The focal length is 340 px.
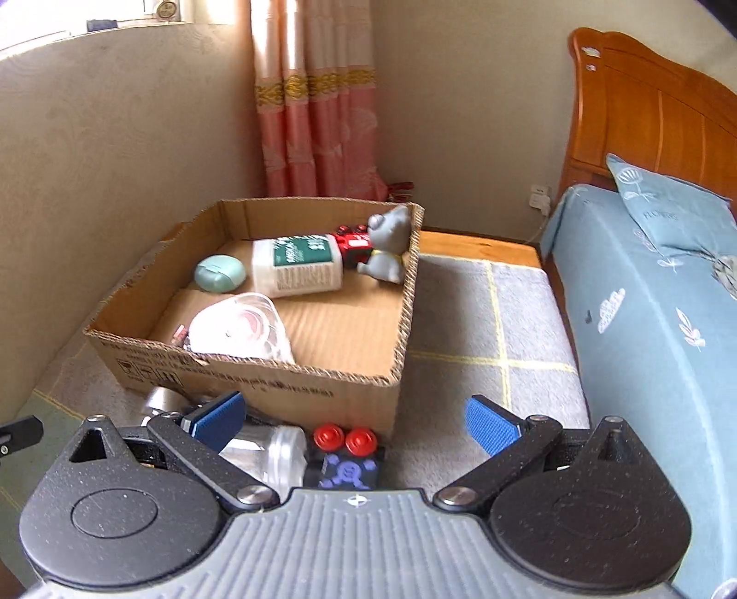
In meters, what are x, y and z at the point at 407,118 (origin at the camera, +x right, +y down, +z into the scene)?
(0.187, -0.751, 1.140)

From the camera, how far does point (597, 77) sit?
28.41 inches

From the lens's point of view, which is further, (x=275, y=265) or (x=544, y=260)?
(x=544, y=260)

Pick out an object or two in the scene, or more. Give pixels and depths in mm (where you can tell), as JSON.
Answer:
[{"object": "red label", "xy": [354, 244], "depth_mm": 356}, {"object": "clear jar", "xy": [267, 449]}, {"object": "white bottle", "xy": [300, 265], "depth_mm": 307}, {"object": "open cardboard box", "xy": [286, 392], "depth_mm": 202}, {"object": "teal oval case", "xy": [220, 273], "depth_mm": 331}]

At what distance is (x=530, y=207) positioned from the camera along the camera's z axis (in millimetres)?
1250

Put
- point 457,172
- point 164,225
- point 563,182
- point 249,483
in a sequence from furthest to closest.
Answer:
point 457,172 > point 563,182 > point 164,225 > point 249,483

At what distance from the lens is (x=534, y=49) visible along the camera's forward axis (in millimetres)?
821

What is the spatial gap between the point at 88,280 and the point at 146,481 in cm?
43.4

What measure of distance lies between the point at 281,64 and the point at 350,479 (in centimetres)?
70.7

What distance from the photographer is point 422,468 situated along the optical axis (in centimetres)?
21.9

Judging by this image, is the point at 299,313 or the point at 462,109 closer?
the point at 299,313

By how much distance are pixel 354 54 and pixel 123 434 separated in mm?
1015

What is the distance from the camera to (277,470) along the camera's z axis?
17.5 cm

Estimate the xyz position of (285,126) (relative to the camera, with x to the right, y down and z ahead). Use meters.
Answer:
(-0.152, -0.400, 0.633)

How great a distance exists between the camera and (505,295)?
1.159 feet

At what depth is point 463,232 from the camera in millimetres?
1420

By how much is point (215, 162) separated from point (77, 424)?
1.753 feet

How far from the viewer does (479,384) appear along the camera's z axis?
0.270 m
